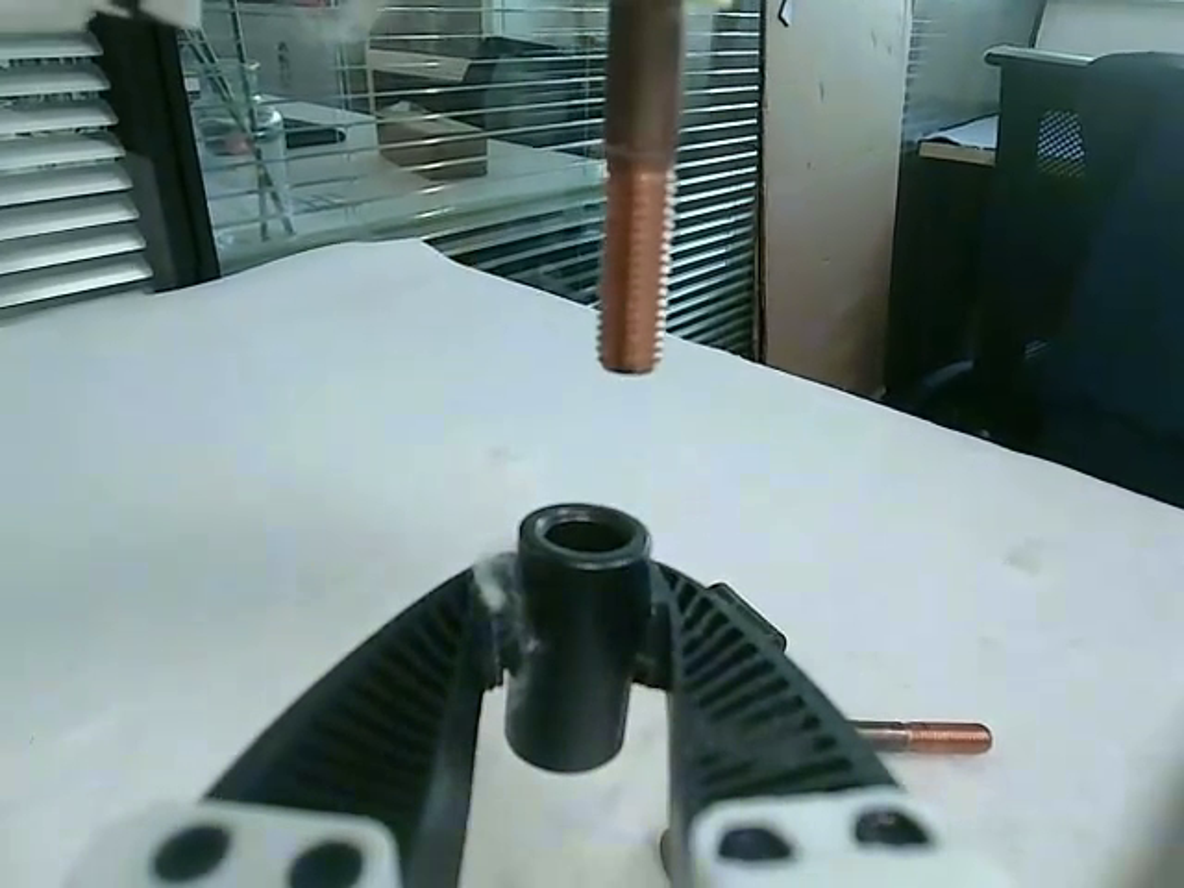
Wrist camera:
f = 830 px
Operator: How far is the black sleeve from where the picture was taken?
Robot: ~115 mm
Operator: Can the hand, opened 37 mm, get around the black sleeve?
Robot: yes
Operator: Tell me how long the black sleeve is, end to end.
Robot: ~40 mm
